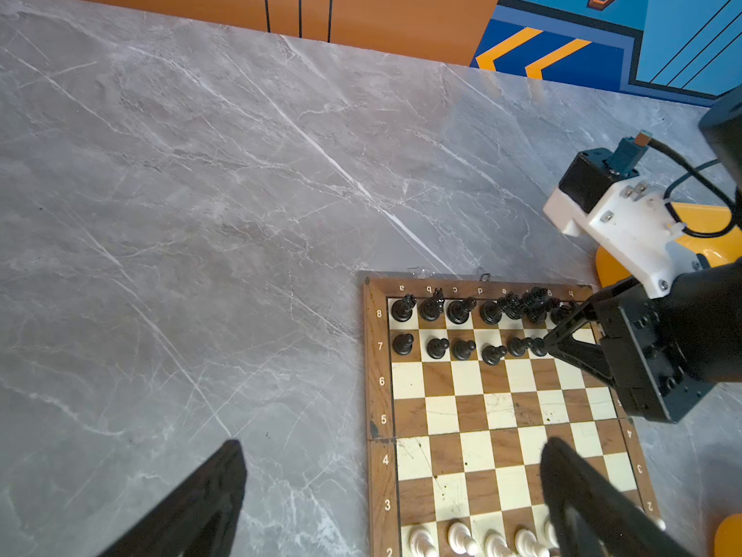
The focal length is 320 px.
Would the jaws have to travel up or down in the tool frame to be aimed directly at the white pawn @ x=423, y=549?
down
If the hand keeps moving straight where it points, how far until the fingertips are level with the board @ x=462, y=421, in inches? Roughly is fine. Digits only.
5
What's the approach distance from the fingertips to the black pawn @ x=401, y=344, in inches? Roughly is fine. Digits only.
6
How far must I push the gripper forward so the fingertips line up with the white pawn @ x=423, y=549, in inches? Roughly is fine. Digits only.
2
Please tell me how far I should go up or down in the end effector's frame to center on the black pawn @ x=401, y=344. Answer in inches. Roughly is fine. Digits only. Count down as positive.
+3
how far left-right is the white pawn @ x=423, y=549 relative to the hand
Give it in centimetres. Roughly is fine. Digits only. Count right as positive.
+2
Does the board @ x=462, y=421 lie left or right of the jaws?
right
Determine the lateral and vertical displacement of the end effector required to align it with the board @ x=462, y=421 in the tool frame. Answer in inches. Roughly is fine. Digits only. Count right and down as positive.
[+2, +5]
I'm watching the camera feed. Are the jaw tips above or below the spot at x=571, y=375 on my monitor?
below
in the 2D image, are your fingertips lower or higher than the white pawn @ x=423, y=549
higher
